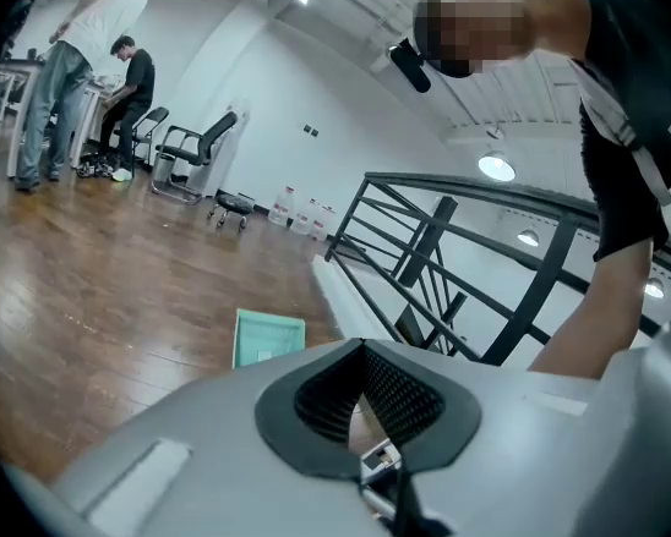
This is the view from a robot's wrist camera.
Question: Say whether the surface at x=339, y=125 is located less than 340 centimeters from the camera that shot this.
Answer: Yes

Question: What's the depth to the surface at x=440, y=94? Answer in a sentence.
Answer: The surface at x=440, y=94 is at a depth of 189.1 centimeters.

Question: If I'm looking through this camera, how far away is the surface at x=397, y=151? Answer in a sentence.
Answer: Seen from the camera, the surface at x=397, y=151 lies at a depth of 255.4 centimeters.

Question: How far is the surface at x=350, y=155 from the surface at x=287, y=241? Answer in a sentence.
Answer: The real-world distance between the surface at x=350, y=155 and the surface at x=287, y=241 is approximately 163.1 centimeters.

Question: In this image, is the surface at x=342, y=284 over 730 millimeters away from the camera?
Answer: Yes

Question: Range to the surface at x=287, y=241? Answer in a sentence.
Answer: In camera coordinates, the surface at x=287, y=241 has a depth of 194.3 centimeters.

